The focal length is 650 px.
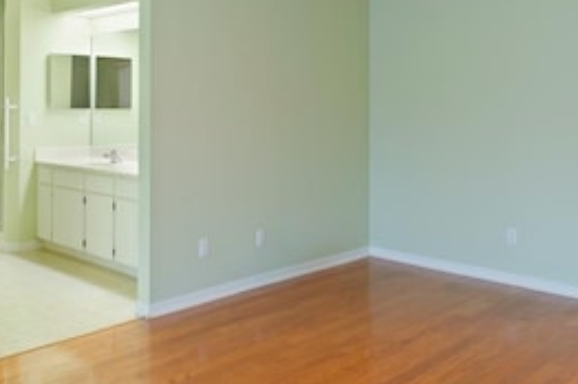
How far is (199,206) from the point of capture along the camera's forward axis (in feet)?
14.5

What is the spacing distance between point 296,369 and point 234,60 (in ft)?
7.03

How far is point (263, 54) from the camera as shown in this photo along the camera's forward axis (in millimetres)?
4729

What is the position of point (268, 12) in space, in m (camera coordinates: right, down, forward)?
(-0.16, -1.35, 4.71)

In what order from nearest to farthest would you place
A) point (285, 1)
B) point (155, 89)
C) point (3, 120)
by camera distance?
point (155, 89) < point (285, 1) < point (3, 120)

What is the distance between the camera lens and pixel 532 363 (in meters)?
3.62

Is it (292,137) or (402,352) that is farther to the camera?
(292,137)

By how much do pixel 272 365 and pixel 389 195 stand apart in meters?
2.54

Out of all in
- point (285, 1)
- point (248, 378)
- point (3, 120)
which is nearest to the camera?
point (248, 378)

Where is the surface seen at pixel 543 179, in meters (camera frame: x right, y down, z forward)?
(1.84, -0.11, 4.81)

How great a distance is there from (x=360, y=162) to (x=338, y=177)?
33 cm

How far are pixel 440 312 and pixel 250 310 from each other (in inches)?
48.4

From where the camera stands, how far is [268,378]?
3364mm

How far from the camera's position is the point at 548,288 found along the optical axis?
4.88 metres

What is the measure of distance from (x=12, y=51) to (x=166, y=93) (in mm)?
2556

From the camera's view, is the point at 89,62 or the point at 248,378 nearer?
the point at 248,378

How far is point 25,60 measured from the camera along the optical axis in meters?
5.80

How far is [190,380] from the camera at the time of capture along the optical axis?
331cm

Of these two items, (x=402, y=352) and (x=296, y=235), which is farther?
(x=296, y=235)

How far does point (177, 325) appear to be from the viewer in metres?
4.08

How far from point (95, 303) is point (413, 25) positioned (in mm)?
3273

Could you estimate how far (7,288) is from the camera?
4.84m

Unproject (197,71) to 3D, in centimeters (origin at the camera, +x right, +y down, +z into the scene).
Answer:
(-62, -82, 428)
